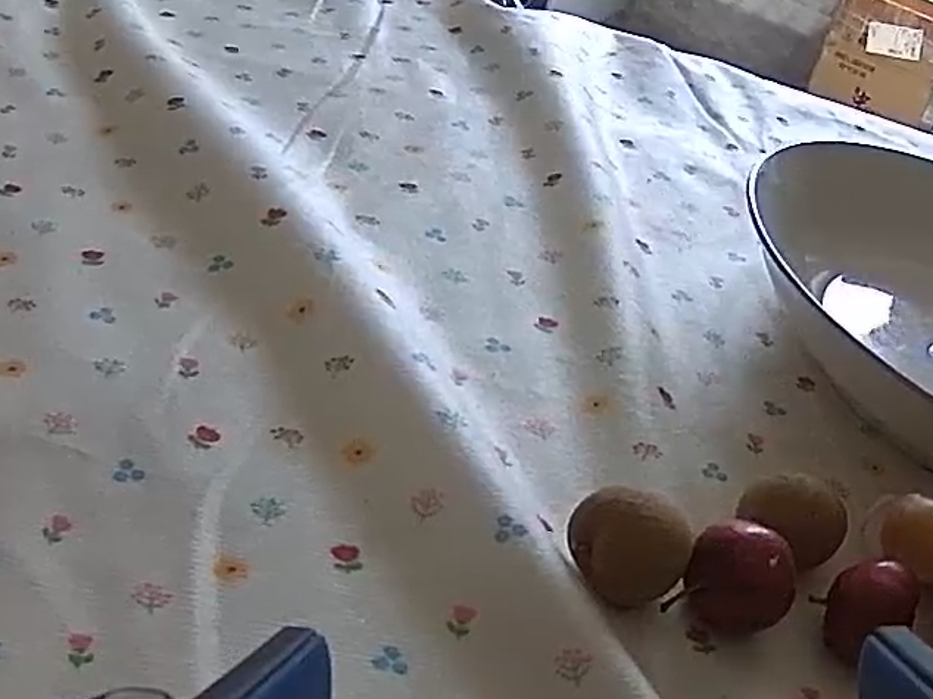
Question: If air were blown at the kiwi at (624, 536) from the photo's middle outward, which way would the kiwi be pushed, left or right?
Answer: right

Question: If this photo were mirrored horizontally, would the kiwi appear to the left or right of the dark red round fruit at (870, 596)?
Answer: right

